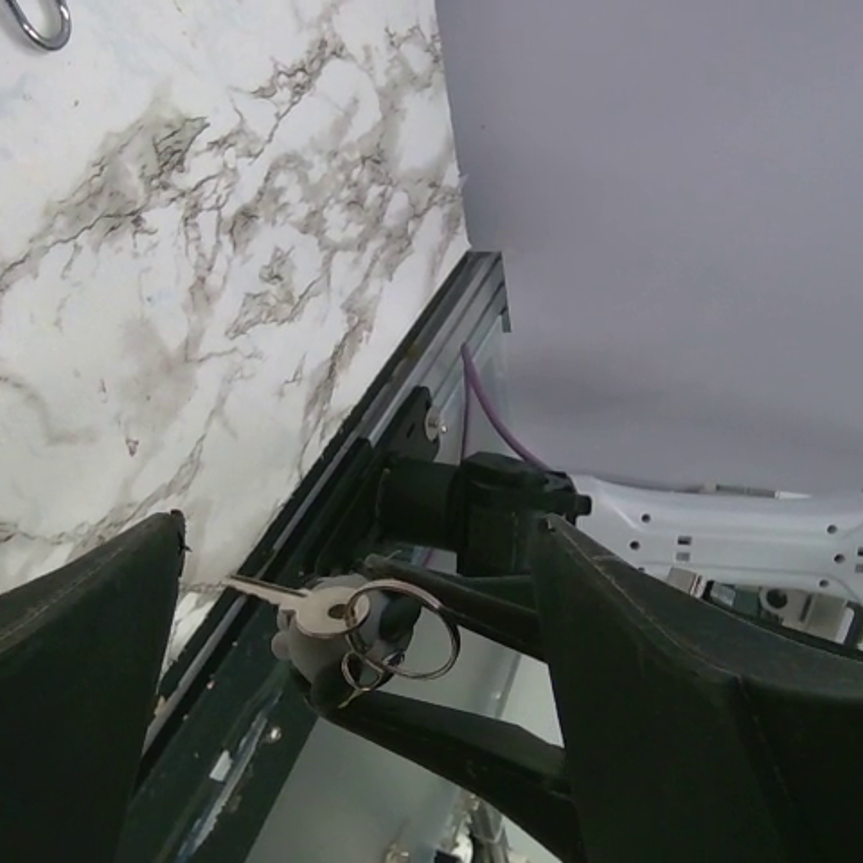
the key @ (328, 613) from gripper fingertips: 2 centimeters.
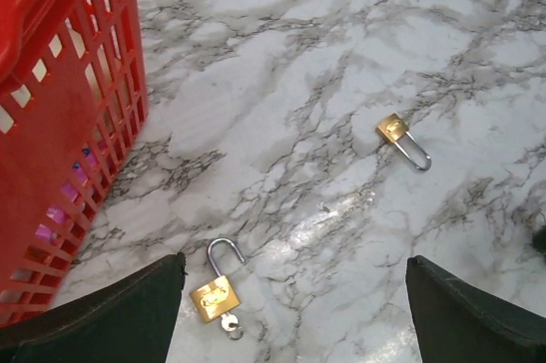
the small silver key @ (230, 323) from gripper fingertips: 23 centimeters.
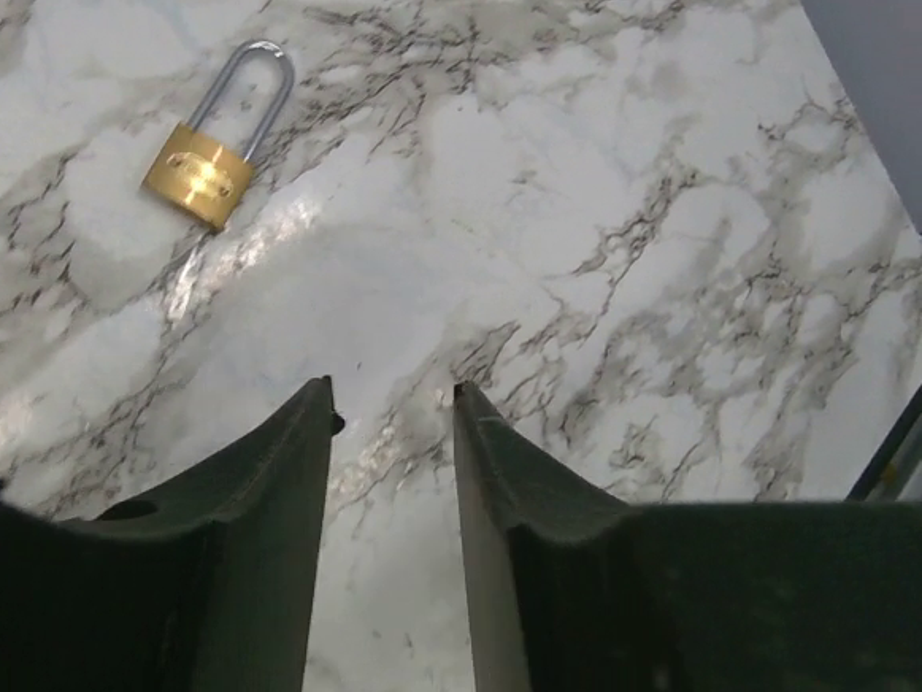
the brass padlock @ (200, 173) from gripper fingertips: 12 centimeters.
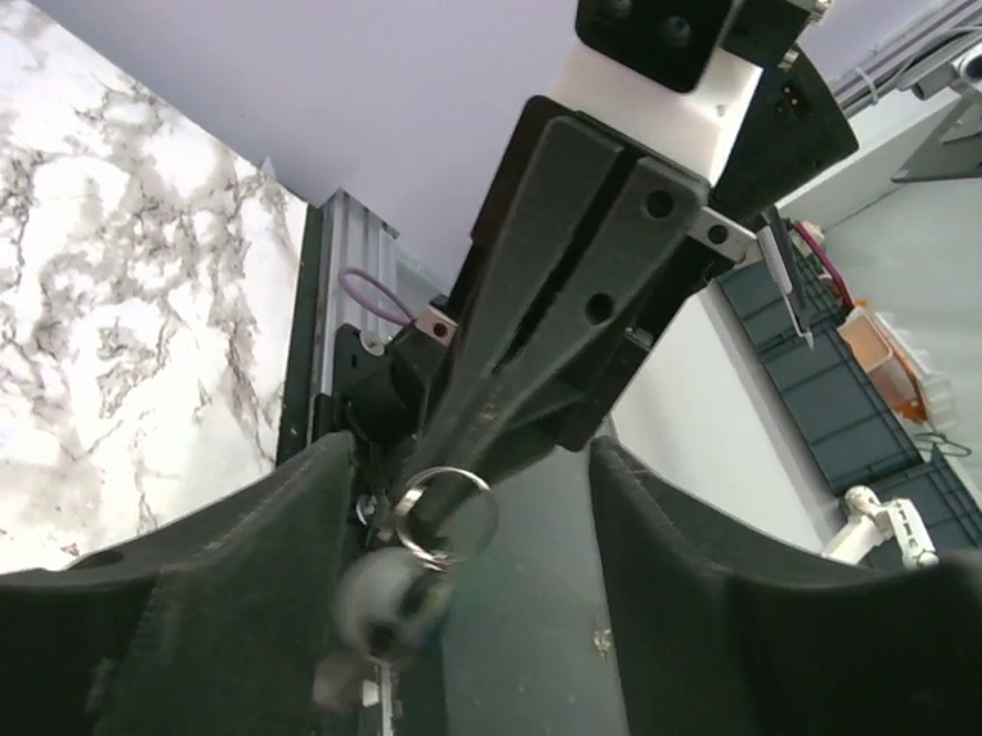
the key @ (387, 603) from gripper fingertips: 4 centimeters.
